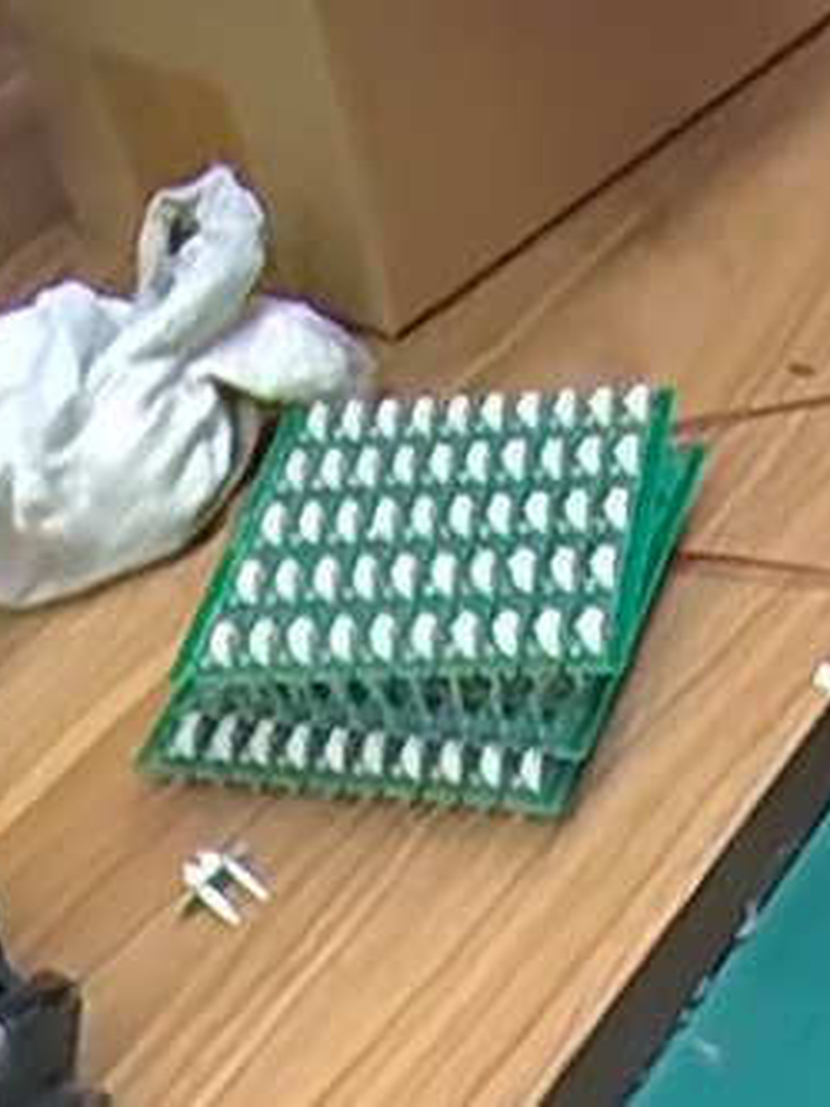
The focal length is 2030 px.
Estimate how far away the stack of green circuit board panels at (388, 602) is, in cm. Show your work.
Edges: (141, 760), (671, 395)
Real size ~ 12.4 cm
Apparent size = sqrt((671 - 141)**2 + (760 - 395)**2) = 644 px
Distance from the camera = focal length * real size / apparent size = 2030 * 12.4 / 644 = 39.1 cm
